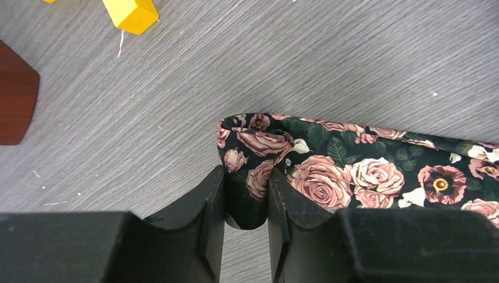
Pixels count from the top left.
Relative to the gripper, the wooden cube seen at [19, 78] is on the left.
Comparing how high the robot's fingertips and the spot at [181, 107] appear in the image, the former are lower.
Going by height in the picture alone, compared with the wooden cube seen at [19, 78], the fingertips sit lower.
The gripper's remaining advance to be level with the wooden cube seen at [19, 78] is 12.3 cm.
